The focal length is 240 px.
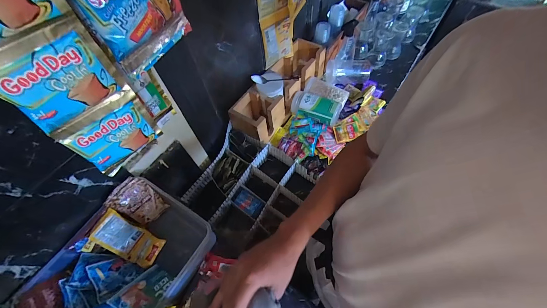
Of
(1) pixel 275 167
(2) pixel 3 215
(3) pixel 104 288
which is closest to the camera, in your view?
(2) pixel 3 215

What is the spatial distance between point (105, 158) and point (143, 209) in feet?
1.131

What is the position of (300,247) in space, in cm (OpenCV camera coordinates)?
(4.3, 14.9, 38.1)

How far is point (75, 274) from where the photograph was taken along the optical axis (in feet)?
1.617

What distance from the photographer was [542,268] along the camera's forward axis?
0.503ft

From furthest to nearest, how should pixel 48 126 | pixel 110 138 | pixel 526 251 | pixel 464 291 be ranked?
pixel 110 138 → pixel 48 126 → pixel 464 291 → pixel 526 251

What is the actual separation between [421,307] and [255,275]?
0.653 ft

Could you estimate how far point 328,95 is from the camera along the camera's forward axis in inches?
36.32

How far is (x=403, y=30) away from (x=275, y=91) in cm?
67.6

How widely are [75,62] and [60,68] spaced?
12 mm

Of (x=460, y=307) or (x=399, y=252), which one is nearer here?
(x=460, y=307)

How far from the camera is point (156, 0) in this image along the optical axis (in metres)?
0.272

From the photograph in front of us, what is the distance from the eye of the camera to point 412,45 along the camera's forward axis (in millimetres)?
1125

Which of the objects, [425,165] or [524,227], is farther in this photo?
[425,165]

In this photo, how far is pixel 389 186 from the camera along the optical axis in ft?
0.898

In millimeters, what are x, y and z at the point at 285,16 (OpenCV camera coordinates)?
(27, -302, 525)

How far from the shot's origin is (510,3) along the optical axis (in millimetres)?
1296

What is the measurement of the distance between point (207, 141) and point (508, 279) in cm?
75.1

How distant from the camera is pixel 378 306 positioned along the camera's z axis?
11.54 inches

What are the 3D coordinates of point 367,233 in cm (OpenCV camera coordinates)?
(12.1, 10.3, 30.9)

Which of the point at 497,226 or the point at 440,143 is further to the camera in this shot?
the point at 440,143

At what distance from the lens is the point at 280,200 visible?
0.794 m

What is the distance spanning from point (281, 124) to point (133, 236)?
0.602m
